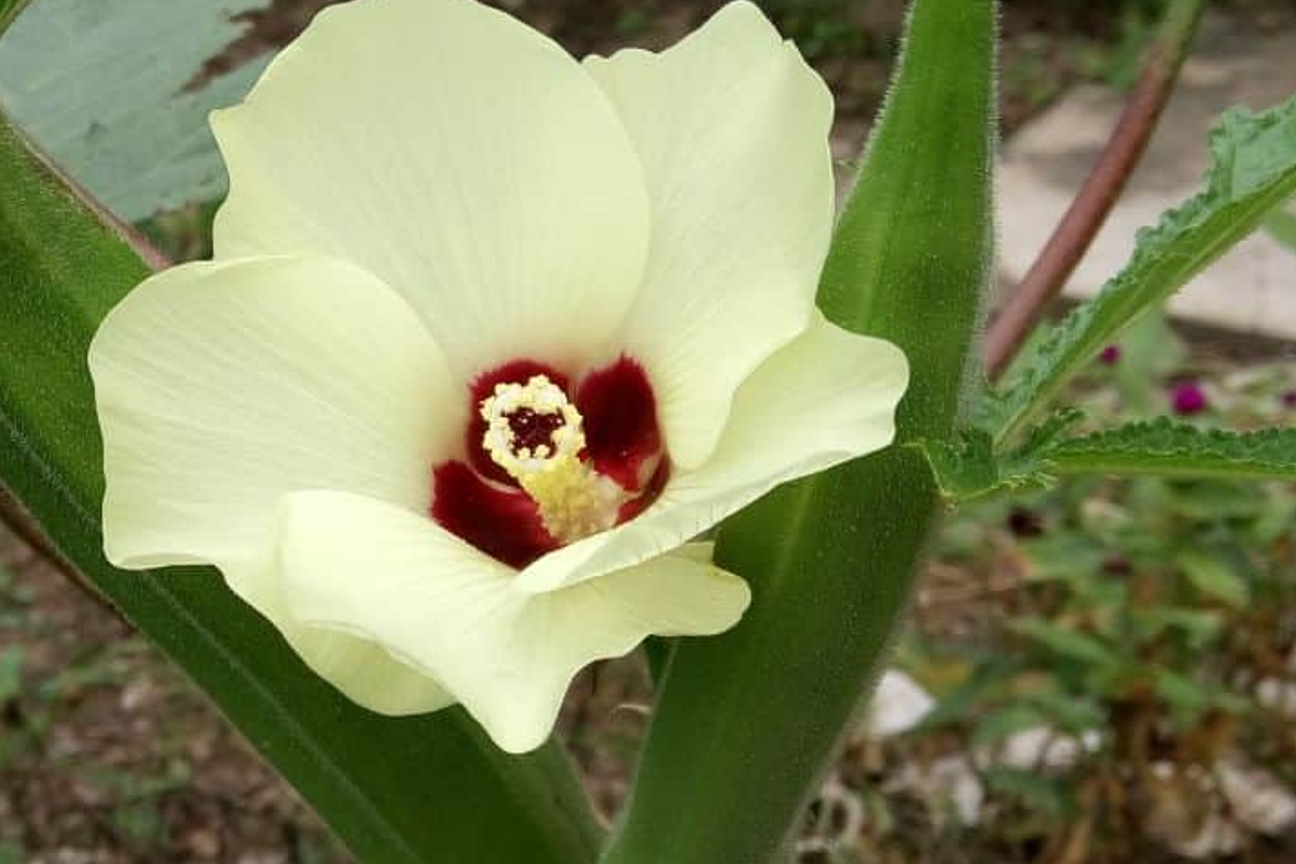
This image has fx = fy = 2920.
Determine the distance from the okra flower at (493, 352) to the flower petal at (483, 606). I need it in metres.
approx. 0.038 m
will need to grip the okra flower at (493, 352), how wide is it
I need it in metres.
approx. 0.073 m
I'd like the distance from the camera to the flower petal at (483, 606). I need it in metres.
approx. 0.242 m
